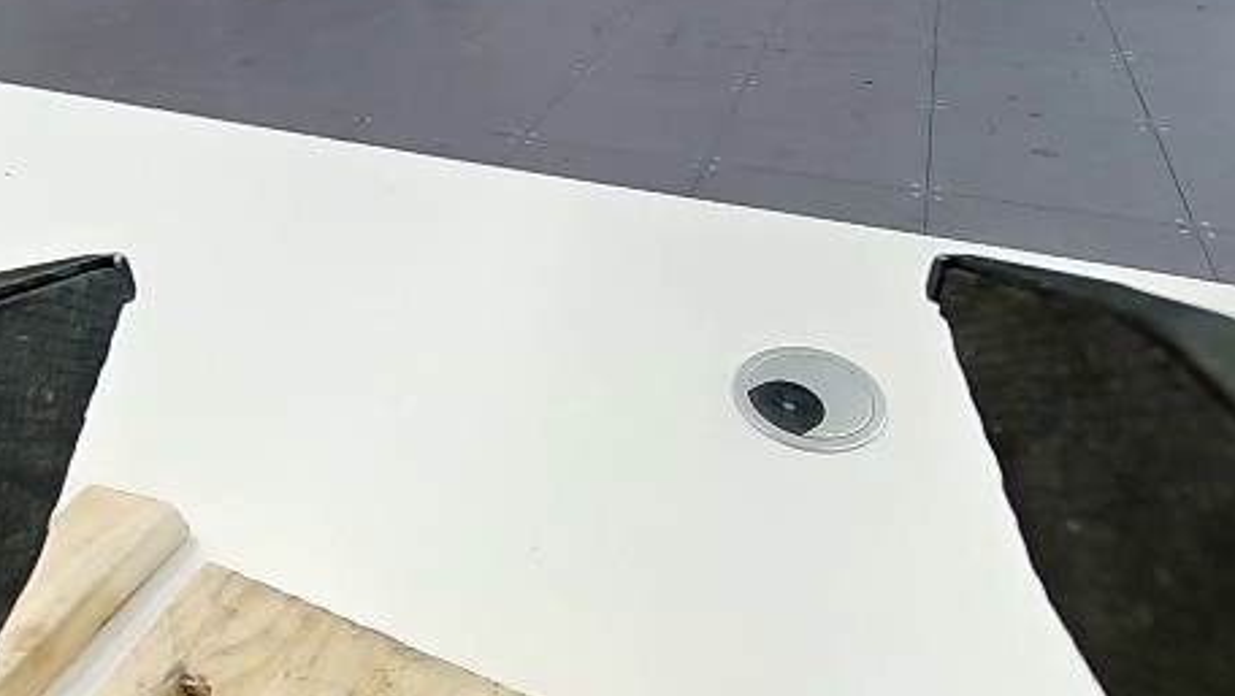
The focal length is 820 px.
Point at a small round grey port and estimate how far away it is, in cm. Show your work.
Position in the image: (808, 396)
Edge pixels: (735, 399), (884, 399)
Span in pixels = 884 - 735 = 149 px
Physical span ≈ 5.7 cm
Depth = focal length · physical span / span in pixels = 820 · 5.7 / 149 = 31.4 cm
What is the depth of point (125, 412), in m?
0.357
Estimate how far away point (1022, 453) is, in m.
0.080
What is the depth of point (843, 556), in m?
0.269
